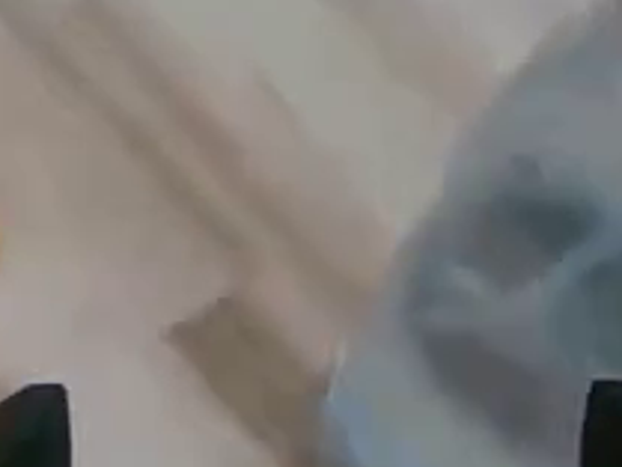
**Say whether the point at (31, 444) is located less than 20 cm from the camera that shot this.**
yep

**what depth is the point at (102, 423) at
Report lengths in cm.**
28.0 cm

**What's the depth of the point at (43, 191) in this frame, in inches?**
12.3 in

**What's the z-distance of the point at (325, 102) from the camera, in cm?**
35.8 cm

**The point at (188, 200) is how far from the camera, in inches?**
12.8 in

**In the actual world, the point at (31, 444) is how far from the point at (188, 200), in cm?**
24.1 cm

